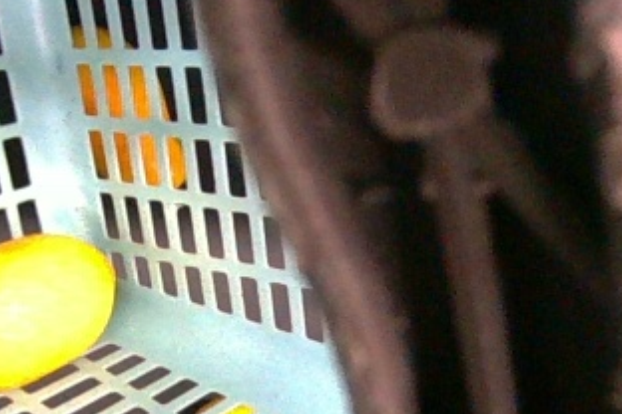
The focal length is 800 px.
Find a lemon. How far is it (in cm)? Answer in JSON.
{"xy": [12, 309], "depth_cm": 29.6}
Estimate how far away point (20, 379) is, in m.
0.307
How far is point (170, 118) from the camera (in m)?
0.298
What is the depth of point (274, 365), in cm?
30.9
